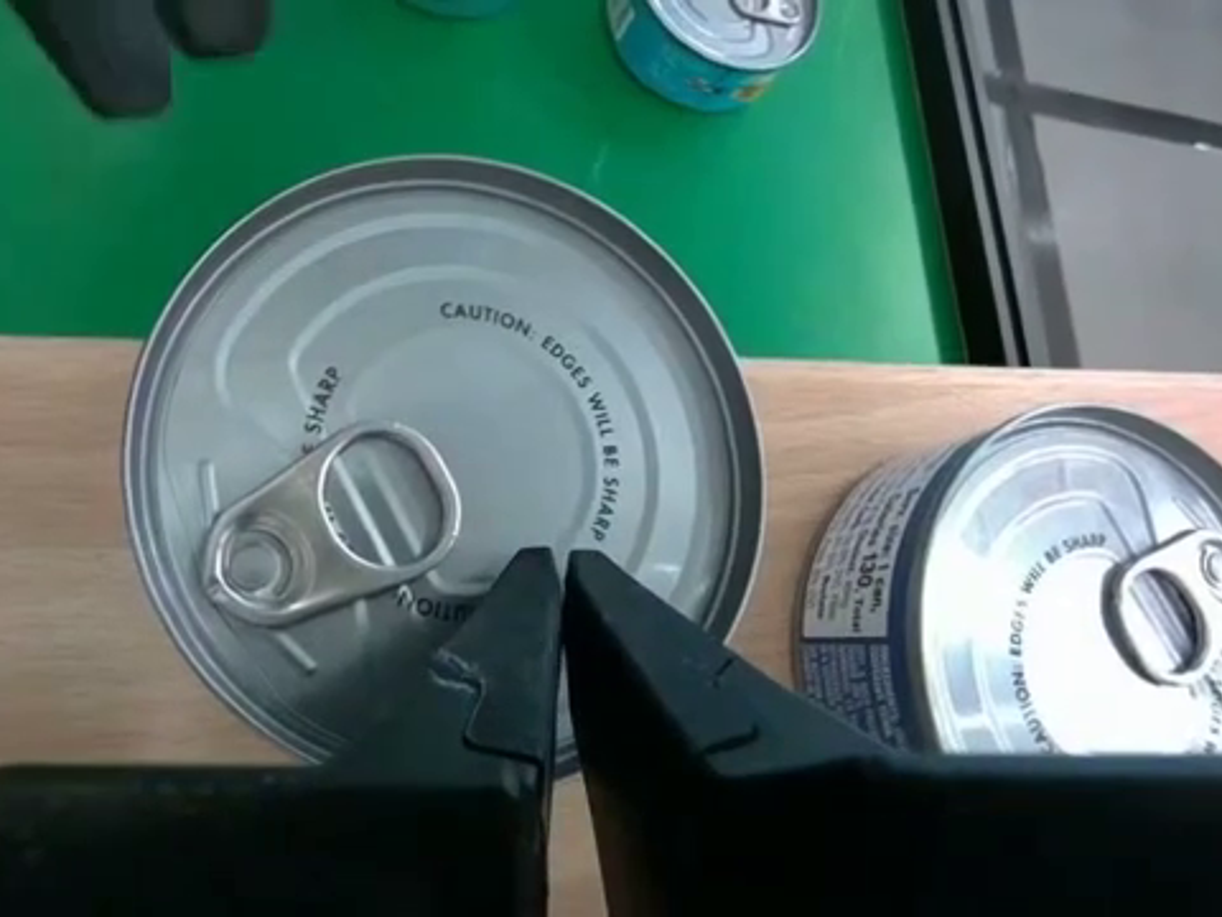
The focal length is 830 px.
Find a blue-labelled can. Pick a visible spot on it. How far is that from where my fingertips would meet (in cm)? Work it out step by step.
Where the fingertips would meet: at (576, 593), depth ≈ 10.9 cm
Blue-labelled can: at (706, 49), depth ≈ 32.7 cm
Forward = object depth - fingertip depth = 32.7 - 10.9 = 21.8 cm
Right of the fingertips ≈ 7.3 cm
Down from the fingertips ≈ -17.8 cm
Distance = √(forward² + right² + down²) = √(21.8² + 7.3² + (-17.8)²) = 29.1 cm
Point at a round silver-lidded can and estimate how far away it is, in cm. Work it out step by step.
Pixel: (434, 296)
Edge pixels: (129, 525), (726, 345)
Size in pixels = √((726 - 129)² + (525 - 345)²) = 624 px
Actual size ≈ 8.8 cm
Distance = focal length × actual size / size in pixels = 830 × 8.8 / 624 = 11.7 cm
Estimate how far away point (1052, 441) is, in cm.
13.8
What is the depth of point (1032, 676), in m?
0.13
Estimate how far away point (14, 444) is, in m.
0.12
